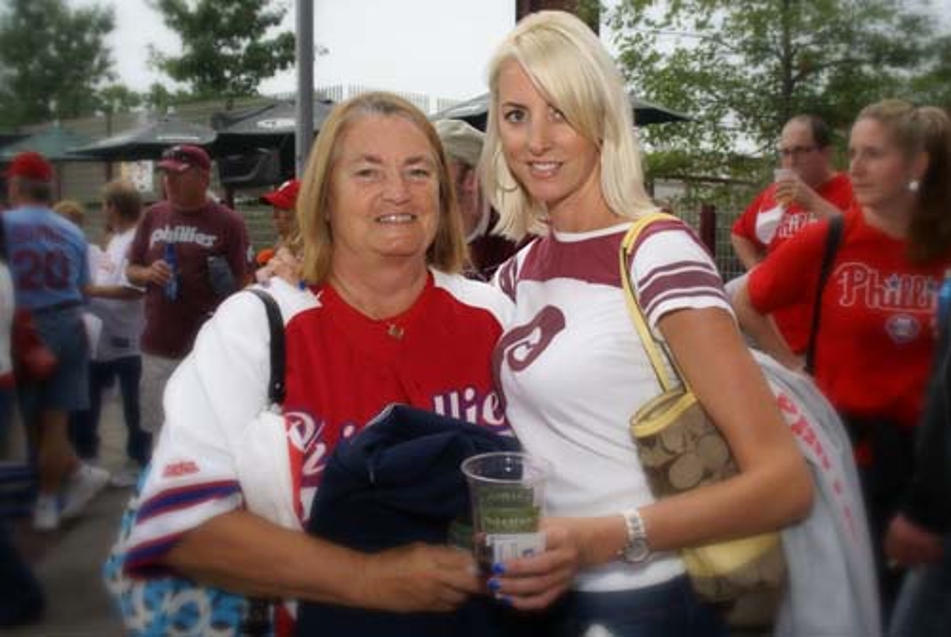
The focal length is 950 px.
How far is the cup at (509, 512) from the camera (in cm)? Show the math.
Opposite edges: (496, 451), (496, 573)
True size ≈ 12.8 cm
Size in the image = 573 − 451 = 122 px
Depth = focal length × true size ÷ size in the image = 950 × 12.8 ÷ 122 = 99.7 cm
